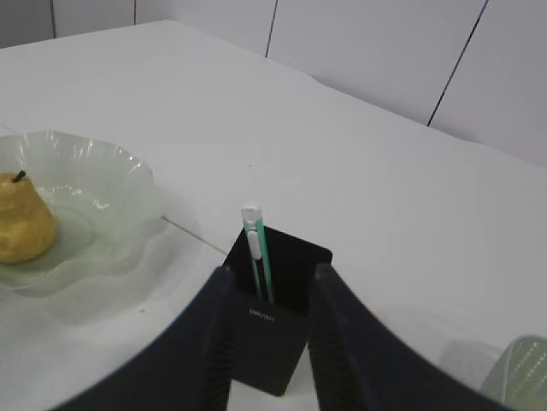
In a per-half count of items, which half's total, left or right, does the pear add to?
left
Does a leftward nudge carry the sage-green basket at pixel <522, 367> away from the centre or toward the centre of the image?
toward the centre
